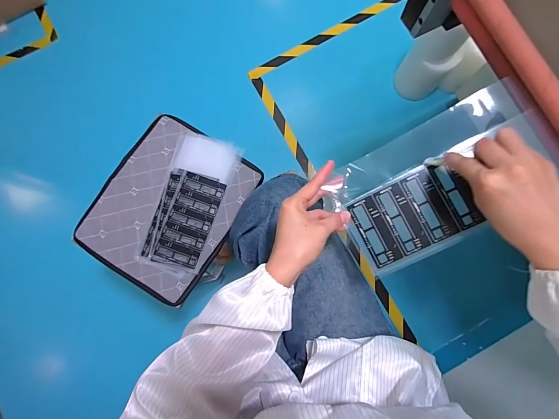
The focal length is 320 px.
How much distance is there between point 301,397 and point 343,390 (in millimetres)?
53

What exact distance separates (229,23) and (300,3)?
497 millimetres

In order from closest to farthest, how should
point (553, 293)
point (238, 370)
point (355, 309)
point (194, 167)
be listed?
point (553, 293) → point (238, 370) → point (355, 309) → point (194, 167)

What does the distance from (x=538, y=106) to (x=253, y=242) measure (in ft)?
1.32

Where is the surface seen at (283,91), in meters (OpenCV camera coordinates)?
(0.016, -0.435, 1.167)

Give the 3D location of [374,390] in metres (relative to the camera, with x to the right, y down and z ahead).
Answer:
(0.121, 0.231, 0.404)

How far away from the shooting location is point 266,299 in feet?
1.13

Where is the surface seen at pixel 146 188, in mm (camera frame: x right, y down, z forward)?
(-274, -44, 655)

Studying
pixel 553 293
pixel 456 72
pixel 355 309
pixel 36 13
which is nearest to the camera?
pixel 553 293

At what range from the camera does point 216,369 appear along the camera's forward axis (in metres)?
0.35

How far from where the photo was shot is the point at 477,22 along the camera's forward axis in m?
0.39

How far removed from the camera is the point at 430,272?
1.03 meters

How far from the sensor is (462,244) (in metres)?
1.00

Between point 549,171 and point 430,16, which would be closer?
point 549,171

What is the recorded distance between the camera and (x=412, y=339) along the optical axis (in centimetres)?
102.6

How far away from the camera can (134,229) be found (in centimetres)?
63.8

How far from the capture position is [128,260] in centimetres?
62.9

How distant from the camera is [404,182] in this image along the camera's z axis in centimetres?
39.7

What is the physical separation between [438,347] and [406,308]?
0.15 metres

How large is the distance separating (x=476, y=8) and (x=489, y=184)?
0.24 m

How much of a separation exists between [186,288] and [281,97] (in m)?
0.80

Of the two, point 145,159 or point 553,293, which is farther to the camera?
point 145,159

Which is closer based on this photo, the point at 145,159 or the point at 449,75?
the point at 145,159
